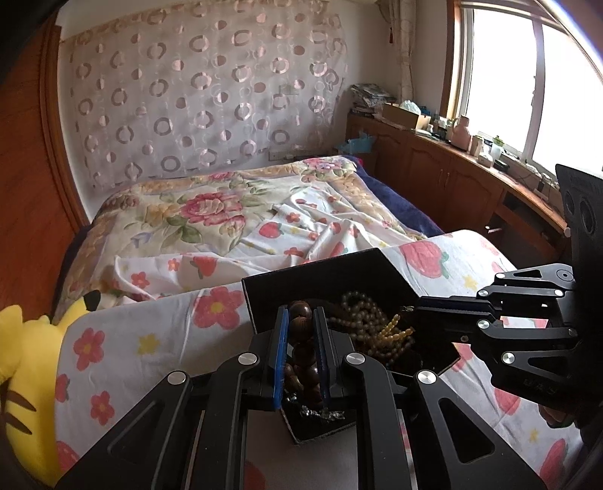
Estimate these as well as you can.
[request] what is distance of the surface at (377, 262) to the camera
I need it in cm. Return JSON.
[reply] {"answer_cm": 20.9}
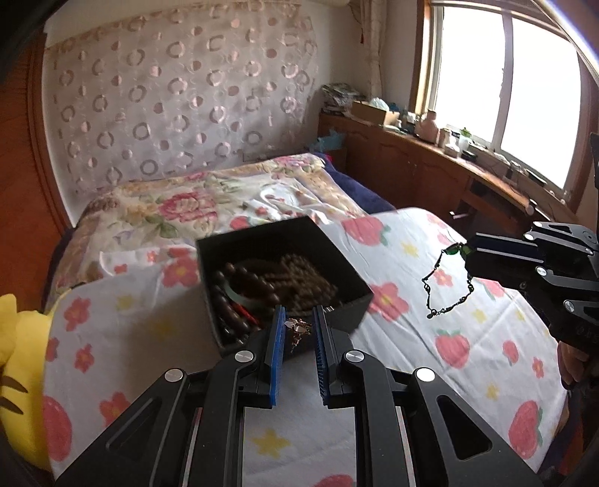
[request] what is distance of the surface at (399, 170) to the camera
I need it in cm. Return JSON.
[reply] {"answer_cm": 139.8}
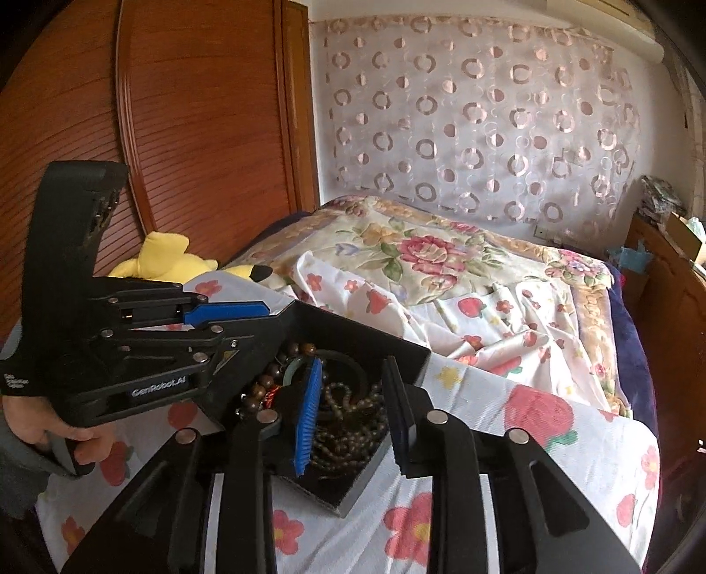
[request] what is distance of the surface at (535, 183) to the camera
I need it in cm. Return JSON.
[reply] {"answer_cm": 136.8}
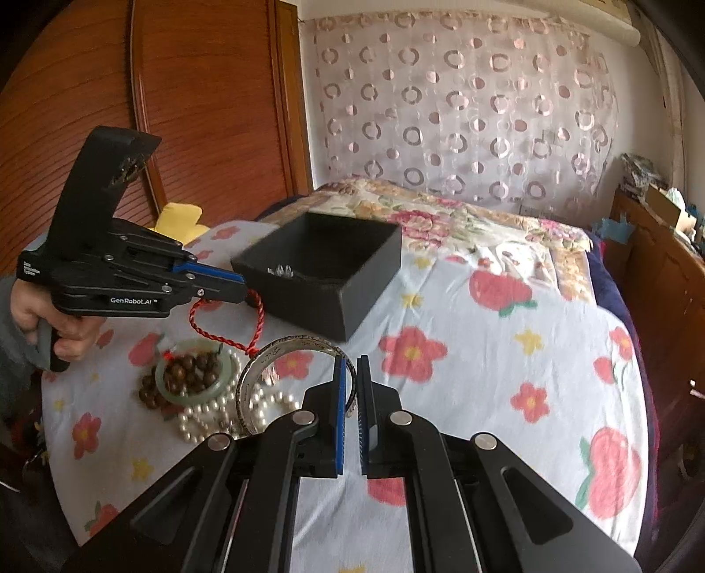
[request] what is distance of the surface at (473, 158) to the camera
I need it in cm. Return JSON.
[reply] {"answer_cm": 160.1}
